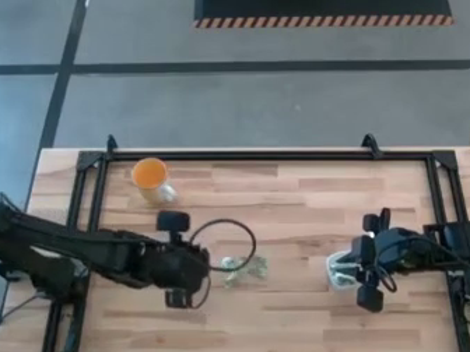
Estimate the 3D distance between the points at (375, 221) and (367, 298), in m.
0.156
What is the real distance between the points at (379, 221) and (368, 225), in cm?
2.8
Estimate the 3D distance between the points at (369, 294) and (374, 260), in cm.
6.6
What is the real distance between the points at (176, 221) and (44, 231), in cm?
23.7
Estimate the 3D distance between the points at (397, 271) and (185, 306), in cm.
40.2
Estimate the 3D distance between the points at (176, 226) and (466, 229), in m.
0.508
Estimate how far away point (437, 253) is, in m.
0.743
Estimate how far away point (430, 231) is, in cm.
77.1
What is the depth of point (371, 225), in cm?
87.5
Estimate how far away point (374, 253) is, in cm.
81.0
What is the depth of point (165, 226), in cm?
84.6
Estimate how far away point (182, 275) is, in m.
0.707
